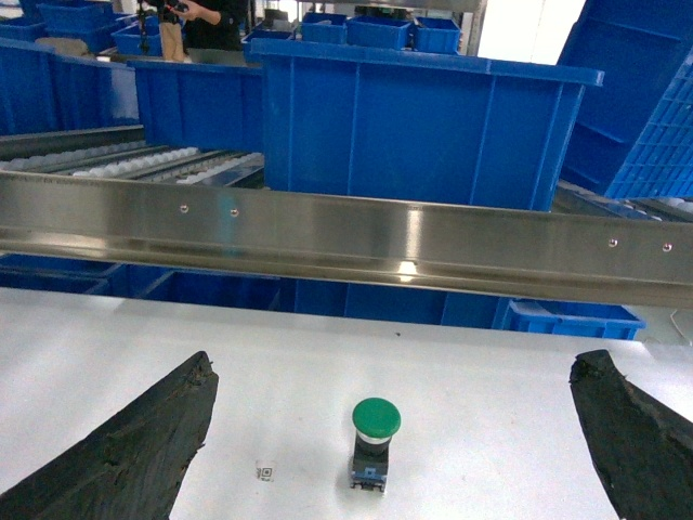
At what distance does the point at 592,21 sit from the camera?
25.44 inches

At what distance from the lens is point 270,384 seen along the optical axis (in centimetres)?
46.2

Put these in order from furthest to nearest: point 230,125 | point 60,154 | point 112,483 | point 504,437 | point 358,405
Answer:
point 230,125 > point 60,154 > point 504,437 > point 358,405 > point 112,483

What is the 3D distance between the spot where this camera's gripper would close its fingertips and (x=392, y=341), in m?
0.436

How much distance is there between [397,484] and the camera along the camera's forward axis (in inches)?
14.51

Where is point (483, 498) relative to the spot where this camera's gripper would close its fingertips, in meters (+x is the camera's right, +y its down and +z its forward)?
(0.102, 0.171, 0.262)

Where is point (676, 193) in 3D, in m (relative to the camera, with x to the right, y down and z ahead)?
(0.544, -0.125, 0.724)

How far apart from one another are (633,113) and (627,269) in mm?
267

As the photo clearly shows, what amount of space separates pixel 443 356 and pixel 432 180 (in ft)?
0.675

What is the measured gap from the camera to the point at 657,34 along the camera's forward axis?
0.551 meters

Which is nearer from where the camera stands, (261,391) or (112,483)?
(112,483)

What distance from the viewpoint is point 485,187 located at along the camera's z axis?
0.469 metres

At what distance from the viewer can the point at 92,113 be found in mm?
982

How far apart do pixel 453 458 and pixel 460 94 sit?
34.8 centimetres

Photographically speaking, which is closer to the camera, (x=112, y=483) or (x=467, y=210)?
(x=112, y=483)

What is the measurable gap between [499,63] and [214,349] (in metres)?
0.425

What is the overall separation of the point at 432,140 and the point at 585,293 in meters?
0.249

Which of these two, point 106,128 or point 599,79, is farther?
point 106,128

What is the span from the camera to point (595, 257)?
1.557 feet

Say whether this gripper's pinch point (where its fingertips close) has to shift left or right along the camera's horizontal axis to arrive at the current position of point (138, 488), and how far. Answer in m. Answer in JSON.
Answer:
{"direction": "left", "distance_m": 0.044}

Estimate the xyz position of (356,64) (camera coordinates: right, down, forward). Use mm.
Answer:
(5, -198, 422)

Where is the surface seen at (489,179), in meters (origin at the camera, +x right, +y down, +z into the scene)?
(0.148, -0.095, 0.466)

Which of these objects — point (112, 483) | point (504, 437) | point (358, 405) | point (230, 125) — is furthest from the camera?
point (230, 125)

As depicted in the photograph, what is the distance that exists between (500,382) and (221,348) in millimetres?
320

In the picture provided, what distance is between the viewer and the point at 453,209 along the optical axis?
0.451 m

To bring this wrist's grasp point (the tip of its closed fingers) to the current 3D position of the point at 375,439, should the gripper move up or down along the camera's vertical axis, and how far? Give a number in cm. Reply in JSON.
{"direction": "down", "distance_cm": 10.5}

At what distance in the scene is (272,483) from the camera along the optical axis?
36.2 cm
